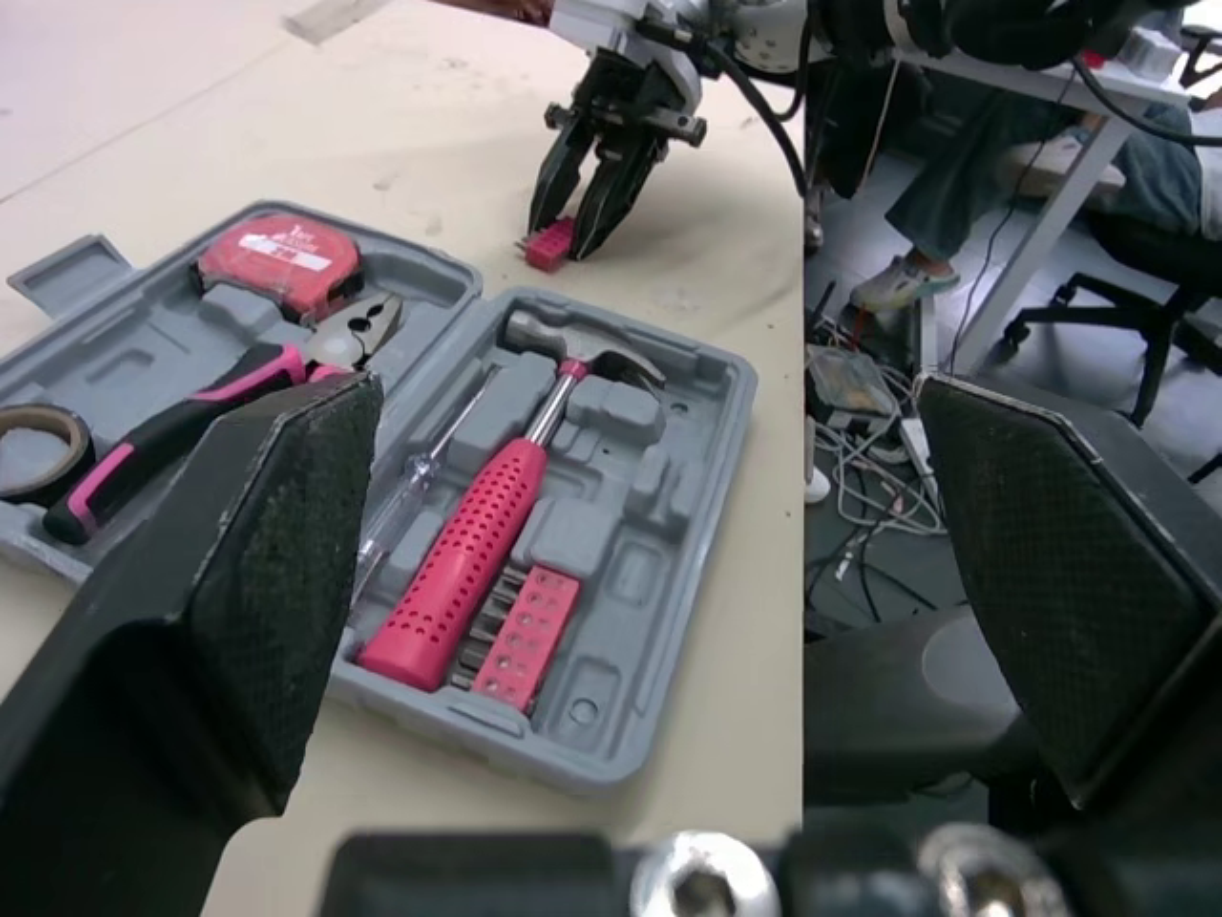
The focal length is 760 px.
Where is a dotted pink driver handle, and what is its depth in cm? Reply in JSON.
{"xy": [413, 648], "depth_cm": 20.2}
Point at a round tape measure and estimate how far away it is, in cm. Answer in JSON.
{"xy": [44, 419], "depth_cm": 24.7}
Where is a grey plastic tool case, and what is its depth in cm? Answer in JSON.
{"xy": [625, 516], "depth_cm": 26.4}
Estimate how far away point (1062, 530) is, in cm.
6.9
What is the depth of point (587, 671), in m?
0.22
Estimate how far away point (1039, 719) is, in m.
0.07
